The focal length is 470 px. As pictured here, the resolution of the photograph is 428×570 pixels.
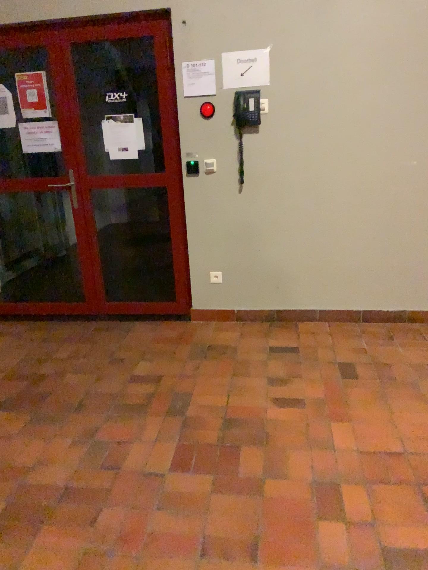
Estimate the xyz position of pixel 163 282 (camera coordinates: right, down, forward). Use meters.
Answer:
(-0.47, 0.04, 4.43)

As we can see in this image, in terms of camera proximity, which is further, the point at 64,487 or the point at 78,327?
the point at 78,327

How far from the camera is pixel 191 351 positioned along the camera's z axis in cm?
310

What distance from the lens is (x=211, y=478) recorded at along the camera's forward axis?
77.2 inches

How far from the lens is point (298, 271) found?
11.0 ft

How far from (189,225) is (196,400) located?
4.41 feet

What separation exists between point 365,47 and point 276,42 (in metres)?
0.54

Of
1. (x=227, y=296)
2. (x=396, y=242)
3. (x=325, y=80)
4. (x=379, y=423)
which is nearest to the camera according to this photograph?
(x=379, y=423)

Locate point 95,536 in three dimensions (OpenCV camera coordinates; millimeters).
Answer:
(-425, 936, 1710)

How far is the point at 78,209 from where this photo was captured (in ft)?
11.7

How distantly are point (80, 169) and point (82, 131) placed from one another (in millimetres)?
268

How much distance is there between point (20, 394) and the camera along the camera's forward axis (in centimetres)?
269

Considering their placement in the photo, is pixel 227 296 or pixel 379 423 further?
pixel 227 296

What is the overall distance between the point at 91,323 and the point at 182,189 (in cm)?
128

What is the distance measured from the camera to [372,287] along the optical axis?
333 centimetres

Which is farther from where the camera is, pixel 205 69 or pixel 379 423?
pixel 205 69

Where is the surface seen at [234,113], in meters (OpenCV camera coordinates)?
(0.14, -1.08, 3.07)

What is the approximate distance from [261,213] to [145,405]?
1.52m

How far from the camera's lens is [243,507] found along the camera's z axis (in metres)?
1.81

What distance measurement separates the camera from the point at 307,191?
3.17 metres

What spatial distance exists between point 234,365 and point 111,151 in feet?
5.74

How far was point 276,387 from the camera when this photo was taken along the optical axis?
262 centimetres

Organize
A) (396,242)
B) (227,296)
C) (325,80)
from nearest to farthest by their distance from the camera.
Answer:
(325,80) < (396,242) < (227,296)
